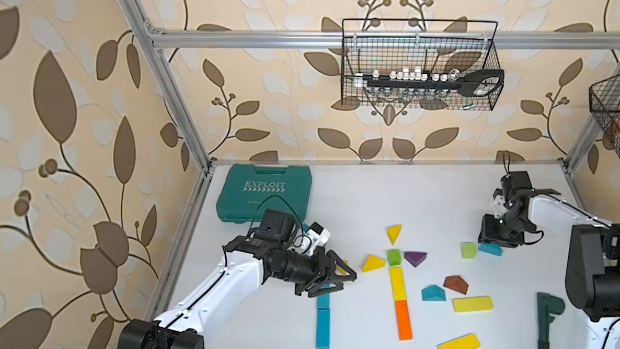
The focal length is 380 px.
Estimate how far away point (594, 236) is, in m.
0.569
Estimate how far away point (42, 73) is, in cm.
65.1
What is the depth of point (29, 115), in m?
0.640
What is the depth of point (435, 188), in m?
1.195
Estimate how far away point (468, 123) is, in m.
1.158
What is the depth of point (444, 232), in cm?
104.8
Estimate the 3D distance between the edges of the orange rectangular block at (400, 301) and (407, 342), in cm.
9.4
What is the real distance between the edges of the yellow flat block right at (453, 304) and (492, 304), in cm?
9.2
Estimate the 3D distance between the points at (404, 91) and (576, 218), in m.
0.467
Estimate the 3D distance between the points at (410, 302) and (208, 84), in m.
0.788
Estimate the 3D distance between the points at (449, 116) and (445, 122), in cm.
2.1
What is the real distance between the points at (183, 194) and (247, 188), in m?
0.236
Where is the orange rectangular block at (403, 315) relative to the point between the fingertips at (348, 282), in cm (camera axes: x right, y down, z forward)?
12.4, 9.8, 9.8
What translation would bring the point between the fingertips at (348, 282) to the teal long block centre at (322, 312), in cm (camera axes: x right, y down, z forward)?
-6.6, 9.3, 10.2
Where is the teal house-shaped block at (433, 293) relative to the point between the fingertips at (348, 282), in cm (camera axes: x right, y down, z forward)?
19.9, 5.2, 11.4
